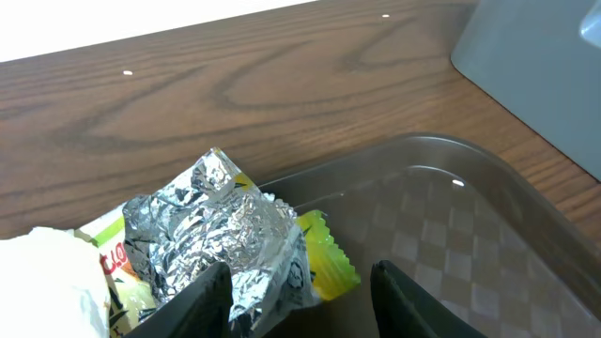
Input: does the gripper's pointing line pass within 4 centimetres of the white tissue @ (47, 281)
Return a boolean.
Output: False
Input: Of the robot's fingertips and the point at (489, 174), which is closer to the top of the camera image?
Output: The point at (489, 174)
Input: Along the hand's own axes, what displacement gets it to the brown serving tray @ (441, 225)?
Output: Right by 7.3 centimetres; down by 2.3 centimetres; forward by 5.8 centimetres
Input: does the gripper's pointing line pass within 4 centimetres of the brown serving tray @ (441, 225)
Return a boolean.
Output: False
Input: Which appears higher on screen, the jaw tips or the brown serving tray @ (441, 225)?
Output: The brown serving tray @ (441, 225)
